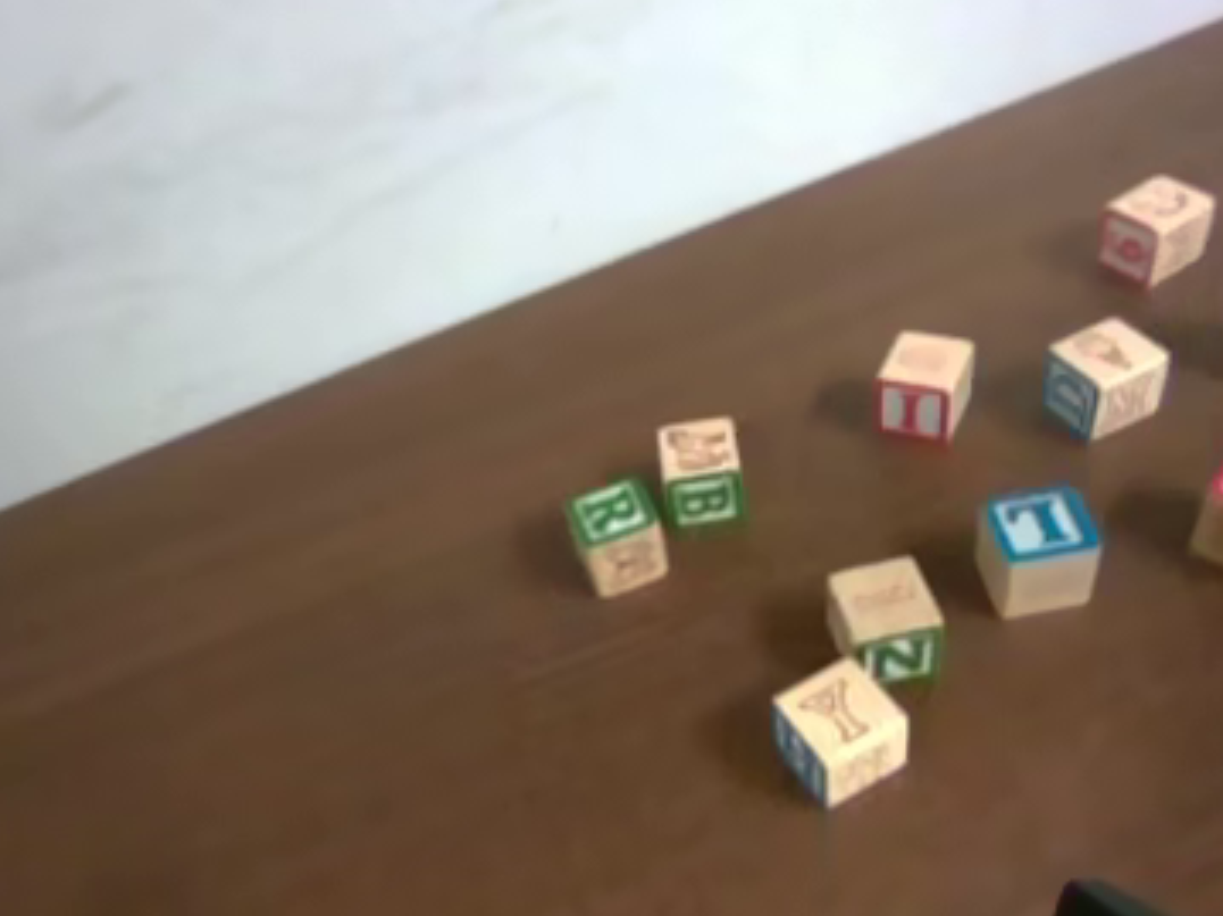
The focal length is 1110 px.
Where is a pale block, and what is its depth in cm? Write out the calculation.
Location: (839, 720)
Opposite edges: (813, 679), (870, 784)
Size in pixels = sqrt((870 - 813)**2 + (784 - 679)**2) = 119 px
Real size ~ 3.8 cm
Depth = focal length * real size / size in pixels = 1110 * 3.8 / 119 = 35.4 cm
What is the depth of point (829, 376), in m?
0.493
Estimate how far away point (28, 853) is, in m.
0.429
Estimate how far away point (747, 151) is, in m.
0.565
